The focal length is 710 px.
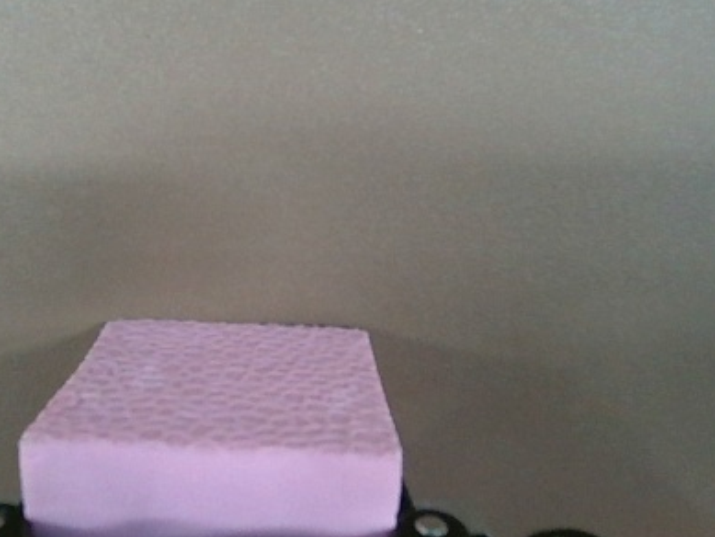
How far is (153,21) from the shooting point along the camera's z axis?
142mm

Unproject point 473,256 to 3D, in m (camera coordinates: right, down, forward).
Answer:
(0.026, -0.003, 0.166)

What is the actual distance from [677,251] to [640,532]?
7.4 cm

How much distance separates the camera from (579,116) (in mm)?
161

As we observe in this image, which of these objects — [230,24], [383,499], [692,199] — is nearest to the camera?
[383,499]

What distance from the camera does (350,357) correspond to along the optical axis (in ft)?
0.486

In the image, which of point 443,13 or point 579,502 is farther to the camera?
point 579,502

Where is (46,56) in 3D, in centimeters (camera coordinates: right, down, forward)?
(-6.5, -4.5, 14.0)

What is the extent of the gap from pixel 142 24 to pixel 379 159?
0.058 meters

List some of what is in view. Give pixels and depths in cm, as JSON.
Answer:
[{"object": "pink block", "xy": [215, 433], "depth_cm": 11.3}]

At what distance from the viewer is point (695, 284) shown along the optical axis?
17.6 centimetres

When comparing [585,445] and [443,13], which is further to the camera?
[585,445]

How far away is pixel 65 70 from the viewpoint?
142mm

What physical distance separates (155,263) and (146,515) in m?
0.061

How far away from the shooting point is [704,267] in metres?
0.175

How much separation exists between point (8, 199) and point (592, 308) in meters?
0.135

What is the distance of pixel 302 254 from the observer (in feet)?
0.525

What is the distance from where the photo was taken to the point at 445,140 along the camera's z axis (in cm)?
15.8
